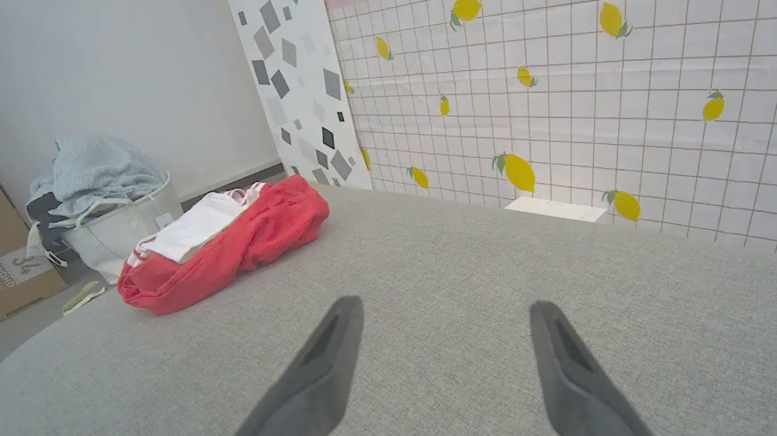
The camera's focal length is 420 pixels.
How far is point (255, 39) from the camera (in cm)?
143.0
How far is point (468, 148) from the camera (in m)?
1.073
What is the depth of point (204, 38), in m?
1.714
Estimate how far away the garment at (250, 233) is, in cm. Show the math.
True size ≈ 21.6 cm
Opposite edges: (123, 298), (322, 197)
Apparent size = sqrt((322 - 123)^2 + (298 - 197)^2) = 223 px
Distance = focal length * true size / apparent size = 420 * 21.6 / 223 = 40.7 cm
